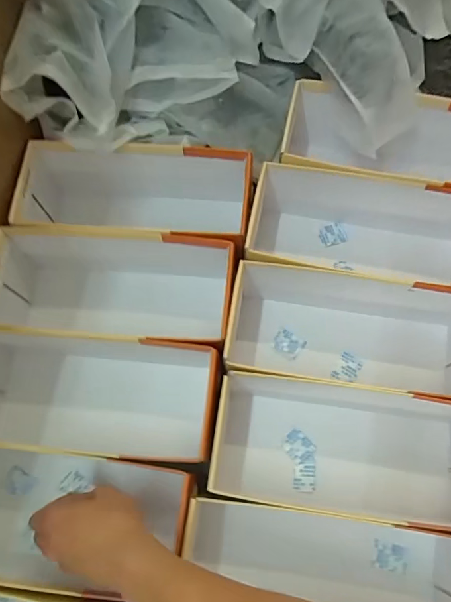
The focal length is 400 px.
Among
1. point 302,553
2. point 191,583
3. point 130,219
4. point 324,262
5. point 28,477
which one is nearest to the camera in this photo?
point 191,583

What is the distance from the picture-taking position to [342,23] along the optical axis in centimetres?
52.3

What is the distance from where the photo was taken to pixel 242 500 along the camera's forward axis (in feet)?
1.191

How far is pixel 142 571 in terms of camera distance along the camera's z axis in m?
0.271

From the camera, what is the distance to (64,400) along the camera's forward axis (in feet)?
1.652

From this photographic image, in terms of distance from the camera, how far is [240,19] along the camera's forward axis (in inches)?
20.85

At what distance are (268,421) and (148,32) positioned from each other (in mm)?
487

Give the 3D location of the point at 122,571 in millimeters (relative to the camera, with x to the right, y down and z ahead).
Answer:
(-78, 204, 277)

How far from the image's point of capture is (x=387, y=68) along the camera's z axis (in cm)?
51.0

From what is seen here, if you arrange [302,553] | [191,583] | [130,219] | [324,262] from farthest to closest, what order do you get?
[130,219] > [324,262] > [302,553] > [191,583]

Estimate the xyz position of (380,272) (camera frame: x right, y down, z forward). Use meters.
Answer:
(0.210, -0.032, 0.557)

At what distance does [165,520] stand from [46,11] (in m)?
0.601

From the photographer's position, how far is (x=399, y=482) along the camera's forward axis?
1.454ft

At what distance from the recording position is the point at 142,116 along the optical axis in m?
0.568

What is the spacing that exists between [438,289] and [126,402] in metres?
0.388

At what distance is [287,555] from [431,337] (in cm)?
32.0

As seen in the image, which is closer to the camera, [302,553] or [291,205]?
[302,553]

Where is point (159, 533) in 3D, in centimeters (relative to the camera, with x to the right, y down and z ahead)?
(-7.6, 27.0, 43.0)

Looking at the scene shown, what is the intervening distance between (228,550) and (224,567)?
0.060 feet

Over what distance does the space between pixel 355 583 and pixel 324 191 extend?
1.591 ft

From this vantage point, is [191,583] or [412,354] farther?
[412,354]

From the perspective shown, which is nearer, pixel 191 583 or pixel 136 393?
pixel 191 583

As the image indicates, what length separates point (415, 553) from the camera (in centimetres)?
41.1
